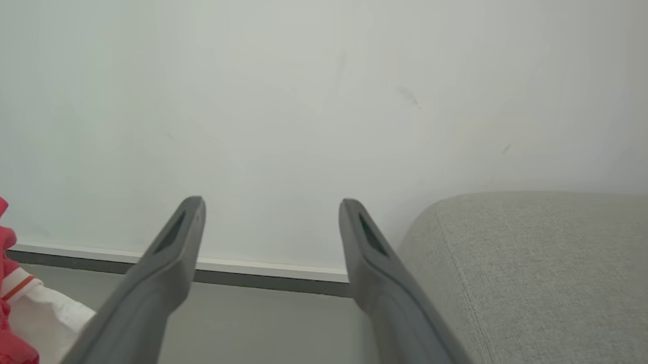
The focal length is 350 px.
Q: distance between the spot at (x=573, y=114) and the spot at (x=558, y=210) in cm? Roughly is fine.
Answer: 23 cm
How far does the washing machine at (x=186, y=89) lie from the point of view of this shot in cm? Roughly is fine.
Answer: can't see any washing machine
Can you tell how far the spot at (x=564, y=31) is from the camera in cm? Roughly is fine.
Answer: 50 cm
